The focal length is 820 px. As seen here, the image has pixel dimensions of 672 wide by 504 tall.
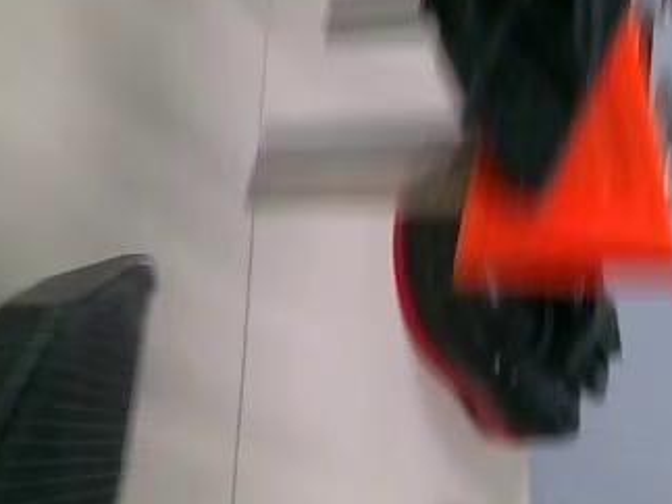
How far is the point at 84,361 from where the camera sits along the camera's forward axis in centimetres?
7.8

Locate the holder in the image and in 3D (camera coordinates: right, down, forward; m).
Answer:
(569, 188), at (0.032, -0.009, 0.115)

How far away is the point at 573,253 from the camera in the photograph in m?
0.114

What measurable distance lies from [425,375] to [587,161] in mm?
356

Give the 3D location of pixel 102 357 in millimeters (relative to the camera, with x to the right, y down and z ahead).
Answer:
(-24, 11, 84)

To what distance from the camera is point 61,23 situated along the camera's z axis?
0.218 metres

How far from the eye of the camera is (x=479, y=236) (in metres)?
0.117

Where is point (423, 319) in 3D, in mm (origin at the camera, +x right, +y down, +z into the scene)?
(45, 35, 427)

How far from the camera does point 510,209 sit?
11.5 cm

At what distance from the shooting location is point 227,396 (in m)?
0.271

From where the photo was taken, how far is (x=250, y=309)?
0.942 ft

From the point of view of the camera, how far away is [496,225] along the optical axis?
115 millimetres

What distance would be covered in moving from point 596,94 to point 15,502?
0.087 m
